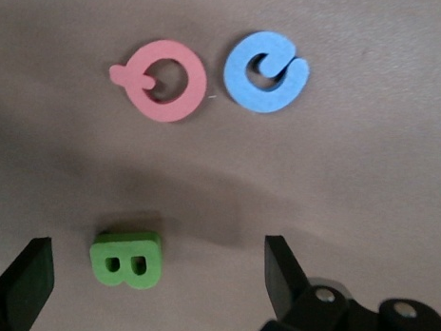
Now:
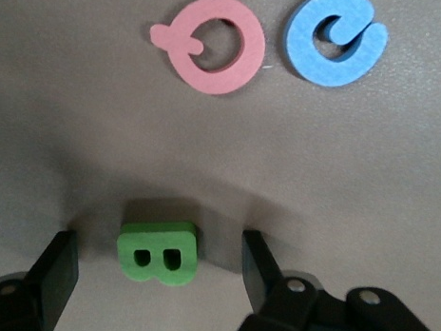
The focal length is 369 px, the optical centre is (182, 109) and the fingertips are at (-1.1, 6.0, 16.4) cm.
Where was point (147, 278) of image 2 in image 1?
[118, 282]
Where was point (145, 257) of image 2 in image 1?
[116, 263]
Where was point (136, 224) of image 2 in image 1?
[106, 235]
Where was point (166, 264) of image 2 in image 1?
[134, 270]
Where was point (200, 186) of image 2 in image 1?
[161, 200]
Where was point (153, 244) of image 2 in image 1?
[121, 252]
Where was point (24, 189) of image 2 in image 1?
[10, 207]
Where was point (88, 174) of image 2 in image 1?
[65, 192]
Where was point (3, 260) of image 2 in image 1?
out of view
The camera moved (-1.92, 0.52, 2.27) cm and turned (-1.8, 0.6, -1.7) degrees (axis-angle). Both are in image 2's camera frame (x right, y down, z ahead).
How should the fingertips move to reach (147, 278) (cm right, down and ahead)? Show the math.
In image 1: (118, 282)
Lens distortion: small
Without the rotation = (118, 282) rotated by (1.8, -0.6, 1.7) degrees = (110, 266)
Disparity in x = 110 - 147 = -37 px
Pixels from centre = 110 - 182 = -72 px
Depth = (focal length * move right - pixels from centre * move ahead) / disparity = (369 * (-1.92) - (-72) * 2.27) / (-37) = (-708.48 - (-163.44)) / (-37) = -545.04 / (-37) = 14.7 cm
Right of the camera = (x - centre x) * depth / focal length = (147 - 182) * 14.7 / 369 = -1.4 cm
Down from the camera = (y - centre y) * depth / focal length = (278 - 109) * 14.7 / 369 = 6.7 cm
Offset = (right, down, depth) - fingertips = (-1.4, 6.7, 14.7) - (-1.1, 6.0, 16.4) = (-0.3, 0.7, -1.7) cm
Is that point where the fingertips would close? yes
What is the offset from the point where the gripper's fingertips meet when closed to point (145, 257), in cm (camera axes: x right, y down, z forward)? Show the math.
In image 1: (116, 263)
Lens distortion: small
Without the rotation = (116, 263) rotated by (1.8, -0.6, 1.7) degrees = (109, 248)
Disparity in x = 109 - 145 = -36 px
Pixels from centre = 109 - 182 = -73 px
Depth = (focal length * move right - pixels from centre * move ahead) / disparity = (369 * (-1.92) - (-73) * 2.27) / (-36) = (-708.48 - (-165.71)) / (-36) = -542.77 / (-36) = 15.1 cm
Right of the camera = (x - centre x) * depth / focal length = (145 - 182) * 15.1 / 369 = -1.5 cm
Down from the camera = (y - centre y) * depth / focal length = (257 - 109) * 15.1 / 369 = 6.1 cm
Offset = (right, down, depth) - fingertips = (-1.5, 6.1, 15.1) - (-1.1, 6.0, 16.4) = (-0.4, 0.1, -1.3) cm
Is that point where the fingertips would close? yes
